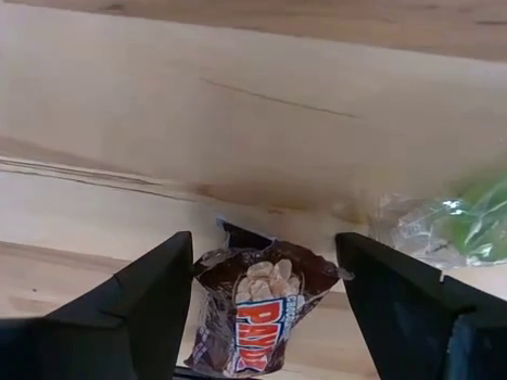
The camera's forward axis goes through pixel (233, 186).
Using camera axes x right, y down, z forward, what displacement in cm would take the gripper's fingertips to the pale green wrapped sweet?
(5.9, -1.0, -1.3)

What is the position of the dark brown candy bar relative to the gripper's fingertip point, as x, y, z in cm with camera axes x right, y down, z forward?
(-0.5, 1.1, -2.1)

